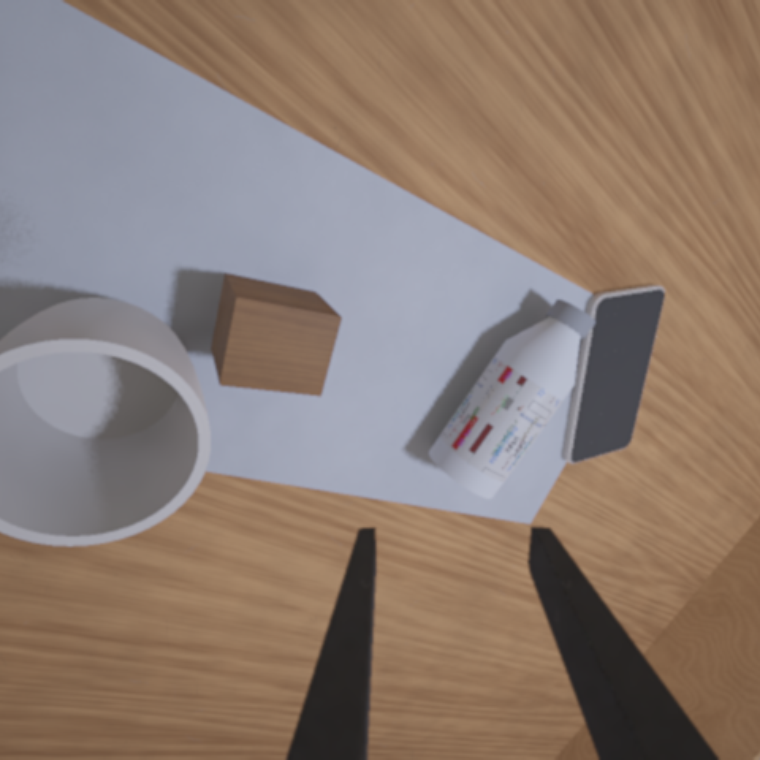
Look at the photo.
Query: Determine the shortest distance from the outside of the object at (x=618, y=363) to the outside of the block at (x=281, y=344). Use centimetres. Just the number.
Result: 21.1
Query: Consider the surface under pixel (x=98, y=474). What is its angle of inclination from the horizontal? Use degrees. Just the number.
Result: 86
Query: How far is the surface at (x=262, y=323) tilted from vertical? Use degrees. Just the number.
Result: 90
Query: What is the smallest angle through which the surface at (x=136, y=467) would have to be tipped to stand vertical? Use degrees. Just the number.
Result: 4
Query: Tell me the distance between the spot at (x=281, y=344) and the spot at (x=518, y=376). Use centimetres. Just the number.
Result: 15.9
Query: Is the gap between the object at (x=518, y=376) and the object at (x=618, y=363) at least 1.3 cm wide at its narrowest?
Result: yes
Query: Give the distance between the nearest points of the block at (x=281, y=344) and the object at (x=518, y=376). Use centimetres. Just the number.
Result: 11.2
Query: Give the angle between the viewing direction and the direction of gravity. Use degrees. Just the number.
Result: 33
